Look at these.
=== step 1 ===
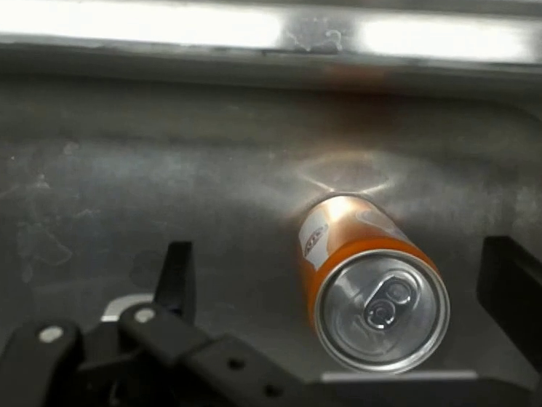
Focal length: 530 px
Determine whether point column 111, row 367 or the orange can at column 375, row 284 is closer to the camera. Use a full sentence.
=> Between point column 111, row 367 and the orange can at column 375, row 284, the lens is nearest to point column 111, row 367.
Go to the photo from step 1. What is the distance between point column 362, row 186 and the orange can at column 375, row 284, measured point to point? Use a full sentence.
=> The real-world distance between point column 362, row 186 and the orange can at column 375, row 284 is approximately 9.3 centimetres.
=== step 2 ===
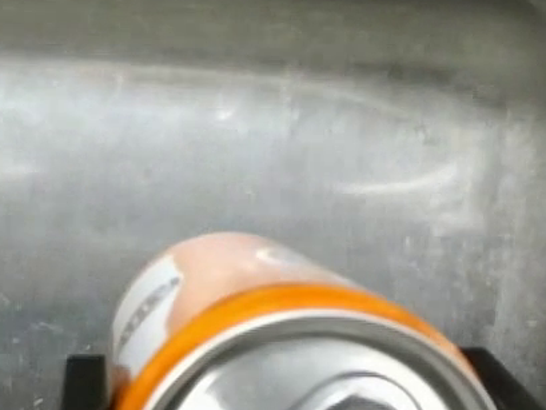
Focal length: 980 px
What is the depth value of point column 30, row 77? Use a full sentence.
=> By my estimate, point column 30, row 77 is 34.2 centimetres from the camera.
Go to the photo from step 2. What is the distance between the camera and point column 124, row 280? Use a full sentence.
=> Point column 124, row 280 lies at roughly 35.4 centimetres from the camera.
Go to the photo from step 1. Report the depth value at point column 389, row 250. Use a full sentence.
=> The camera sees point column 389, row 250 at a depth of 22.5 centimetres.
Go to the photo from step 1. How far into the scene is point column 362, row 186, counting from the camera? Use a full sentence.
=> The image puts point column 362, row 186 at a depth of 30.7 centimetres.
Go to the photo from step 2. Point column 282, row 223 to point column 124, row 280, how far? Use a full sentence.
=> A string stretched from point column 282, row 223 to point column 124, row 280 would measure 6.1 centimetres.
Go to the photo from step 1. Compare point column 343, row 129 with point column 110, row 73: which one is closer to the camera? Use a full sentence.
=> Comparing how far point column 343, row 129 and point column 110, row 73 are from the camera, the nearer is point column 110, row 73.
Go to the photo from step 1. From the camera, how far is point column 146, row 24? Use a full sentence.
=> Point column 146, row 24 has a depth from the camera of 18.1 centimetres.
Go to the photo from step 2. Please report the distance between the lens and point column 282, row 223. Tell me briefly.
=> Point column 282, row 223 is at a depth of 36.3 centimetres.
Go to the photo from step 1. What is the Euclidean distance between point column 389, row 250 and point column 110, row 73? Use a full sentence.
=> As the crow flies, point column 389, row 250 to point column 110, row 73 is 14.9 centimetres.
